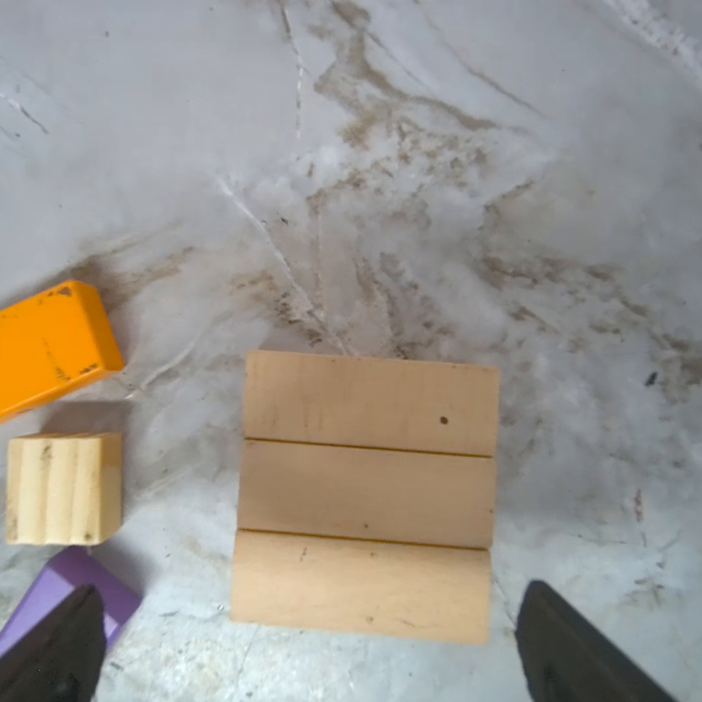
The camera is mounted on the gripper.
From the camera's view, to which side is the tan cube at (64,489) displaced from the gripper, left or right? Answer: left
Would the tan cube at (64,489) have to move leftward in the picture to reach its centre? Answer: no
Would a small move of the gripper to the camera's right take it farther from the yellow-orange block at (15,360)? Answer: yes
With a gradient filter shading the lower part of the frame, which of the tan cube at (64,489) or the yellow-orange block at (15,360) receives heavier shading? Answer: the tan cube
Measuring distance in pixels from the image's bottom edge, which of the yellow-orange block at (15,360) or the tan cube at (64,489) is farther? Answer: the yellow-orange block
